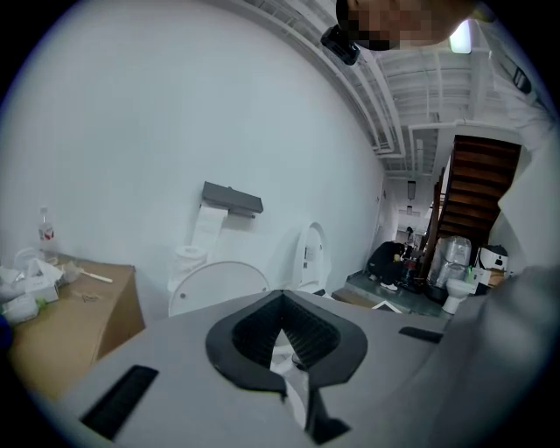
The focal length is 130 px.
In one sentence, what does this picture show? A fisheye view over a black and grey gripper shows a white-walled room with raised toilet lids, a roll of paper hanging on the wall and a brown wooden staircase in the background.
Could you check if the point at (292, 321) is closer to the camera than 21 cm? Answer yes or no. Yes
How far is the point at (292, 321) away from the lid at pixel (220, 284)? Approximately 34.8 cm
Compute the depth difference, the point at (271, 229) minus the lid at pixel (220, 284). Approximately 44.4 cm
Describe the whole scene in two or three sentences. A wide-angle camera looks past a grey and black gripper toward a white wall with a paper roll holder and raised white toilet lids. On the left, a brown cardboard-coloured surface holds a clear bottle and assorted white items. In the background on the right are a brown staircase, a white toilet, a person in dark clothing crouching or bending, and white pipes along the ceiling.
Am I right that the point at (209, 155) is closer to the camera than the point at (357, 164), or not? Answer yes or no. Yes
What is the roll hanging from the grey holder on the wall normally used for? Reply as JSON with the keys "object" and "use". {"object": "toilet paper roll", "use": "wiping and cleaning oneself after using the toilet"}
